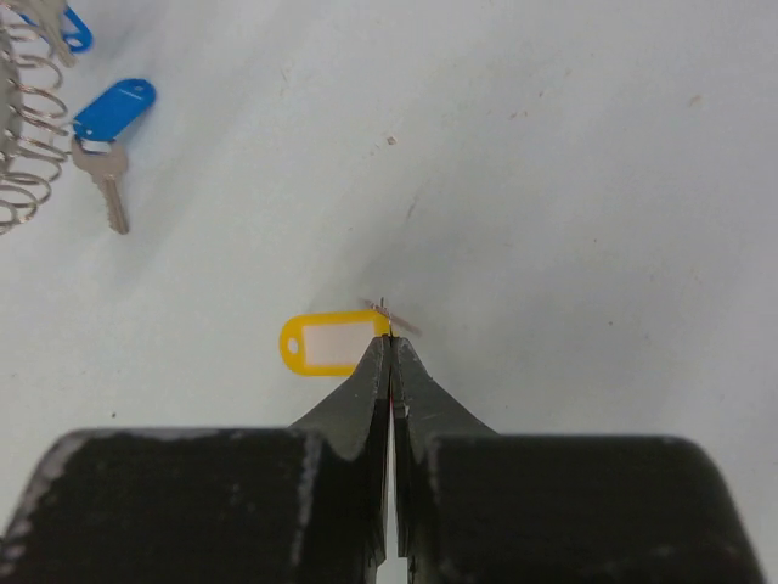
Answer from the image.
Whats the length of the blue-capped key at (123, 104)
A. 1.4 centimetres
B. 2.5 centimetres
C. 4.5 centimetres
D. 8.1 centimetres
C.
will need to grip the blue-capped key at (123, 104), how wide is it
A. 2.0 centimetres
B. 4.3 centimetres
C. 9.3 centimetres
A.
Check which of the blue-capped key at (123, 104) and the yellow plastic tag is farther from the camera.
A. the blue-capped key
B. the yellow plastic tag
A.
